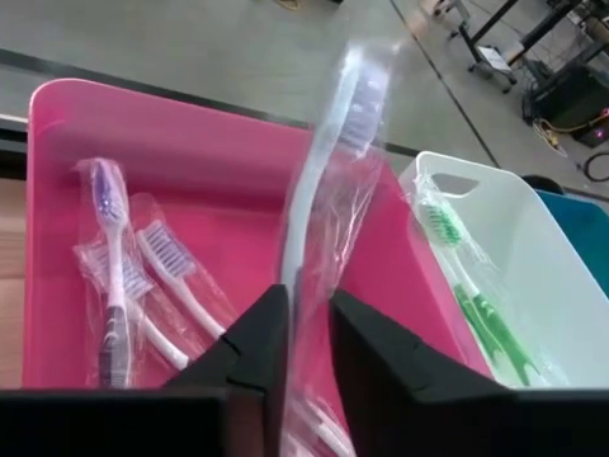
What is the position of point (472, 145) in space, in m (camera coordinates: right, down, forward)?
(1.140, -0.567, 2.904)

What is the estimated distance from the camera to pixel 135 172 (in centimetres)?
19.6

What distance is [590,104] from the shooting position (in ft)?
12.747

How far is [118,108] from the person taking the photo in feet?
0.547

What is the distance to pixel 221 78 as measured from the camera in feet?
5.844

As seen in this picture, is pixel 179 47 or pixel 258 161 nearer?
pixel 258 161

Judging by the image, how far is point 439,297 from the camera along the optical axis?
21.6 cm

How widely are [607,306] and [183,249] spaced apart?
266mm

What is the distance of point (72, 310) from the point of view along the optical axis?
16.4 cm

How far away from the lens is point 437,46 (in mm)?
3663

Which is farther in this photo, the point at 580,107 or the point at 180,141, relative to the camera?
the point at 580,107

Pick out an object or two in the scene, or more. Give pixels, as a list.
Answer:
- wrapped toothbrush (321,191)

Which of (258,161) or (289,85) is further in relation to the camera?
(289,85)

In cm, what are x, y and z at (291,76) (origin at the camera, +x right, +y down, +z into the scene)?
(-7.2, -77.2, 209.8)

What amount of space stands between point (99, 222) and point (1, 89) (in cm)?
132.5

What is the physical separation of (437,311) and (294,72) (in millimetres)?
2113

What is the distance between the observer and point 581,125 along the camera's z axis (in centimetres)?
411.2

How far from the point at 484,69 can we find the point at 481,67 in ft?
0.247
